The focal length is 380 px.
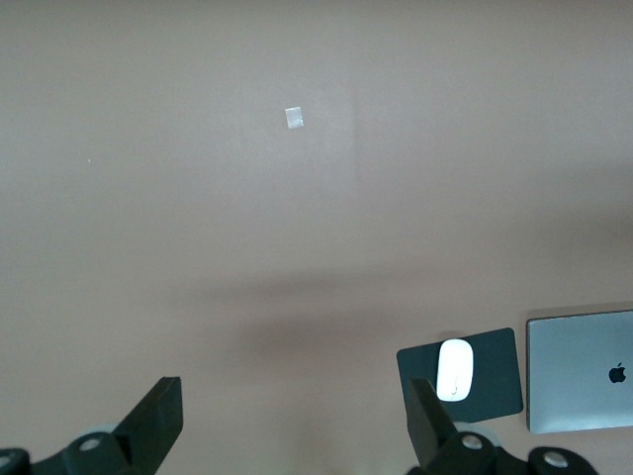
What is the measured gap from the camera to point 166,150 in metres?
0.598

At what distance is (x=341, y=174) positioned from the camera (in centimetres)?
61.0

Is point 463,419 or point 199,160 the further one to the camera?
point 463,419

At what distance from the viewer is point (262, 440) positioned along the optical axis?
2.222 feet

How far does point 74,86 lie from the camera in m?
0.579

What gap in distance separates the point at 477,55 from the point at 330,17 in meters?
0.232

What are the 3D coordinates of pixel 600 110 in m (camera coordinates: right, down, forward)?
(0.447, -0.209, 0.604)

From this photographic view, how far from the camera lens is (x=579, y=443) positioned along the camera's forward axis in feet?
2.279

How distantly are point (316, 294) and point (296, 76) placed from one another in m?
0.346

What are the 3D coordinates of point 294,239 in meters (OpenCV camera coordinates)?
(-0.041, -0.003, 0.624)

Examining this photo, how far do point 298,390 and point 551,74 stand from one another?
659 mm

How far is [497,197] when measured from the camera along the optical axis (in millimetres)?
622

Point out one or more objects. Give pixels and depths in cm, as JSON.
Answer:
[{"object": "laptop", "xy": [584, 371], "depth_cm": 66.6}, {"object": "mouse", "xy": [454, 369], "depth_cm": 64.7}]

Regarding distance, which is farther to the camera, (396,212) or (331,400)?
(331,400)

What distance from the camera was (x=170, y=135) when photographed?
1.949 ft

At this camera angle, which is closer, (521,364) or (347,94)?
(347,94)

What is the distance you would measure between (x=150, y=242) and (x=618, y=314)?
0.796 meters

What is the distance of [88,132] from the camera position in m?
0.590
